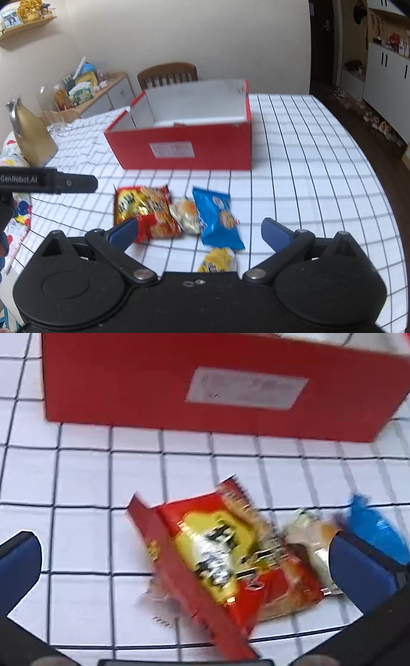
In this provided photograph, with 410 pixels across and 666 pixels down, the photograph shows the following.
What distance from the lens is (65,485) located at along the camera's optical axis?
0.301 meters

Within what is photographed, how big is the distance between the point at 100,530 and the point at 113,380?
100mm

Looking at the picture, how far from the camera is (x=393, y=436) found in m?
0.406

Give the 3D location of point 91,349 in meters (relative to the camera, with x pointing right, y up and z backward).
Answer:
(-0.071, 0.092, -0.261)

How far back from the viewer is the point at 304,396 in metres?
0.322

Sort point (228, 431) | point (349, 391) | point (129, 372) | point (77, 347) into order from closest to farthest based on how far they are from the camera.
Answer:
point (77, 347) < point (129, 372) < point (349, 391) < point (228, 431)

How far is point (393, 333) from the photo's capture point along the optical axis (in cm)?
33.8

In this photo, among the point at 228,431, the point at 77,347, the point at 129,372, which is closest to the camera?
the point at 77,347

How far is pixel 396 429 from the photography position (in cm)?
41.2

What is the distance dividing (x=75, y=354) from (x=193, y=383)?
0.269 feet

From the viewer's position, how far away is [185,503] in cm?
24.7

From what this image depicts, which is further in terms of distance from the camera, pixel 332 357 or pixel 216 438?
pixel 216 438

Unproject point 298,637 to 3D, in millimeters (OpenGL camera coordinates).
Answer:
(61, -92, -282)

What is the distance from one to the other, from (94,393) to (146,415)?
0.045 metres

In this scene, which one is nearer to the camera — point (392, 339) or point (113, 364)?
point (113, 364)

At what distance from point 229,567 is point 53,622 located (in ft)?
0.363

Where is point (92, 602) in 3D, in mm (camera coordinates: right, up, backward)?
(-67, -64, -264)

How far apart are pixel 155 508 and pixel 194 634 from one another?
86 mm

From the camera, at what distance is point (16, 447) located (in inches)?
12.03

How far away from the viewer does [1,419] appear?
314mm

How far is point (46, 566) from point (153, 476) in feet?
0.332

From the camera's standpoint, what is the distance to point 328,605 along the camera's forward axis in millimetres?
299
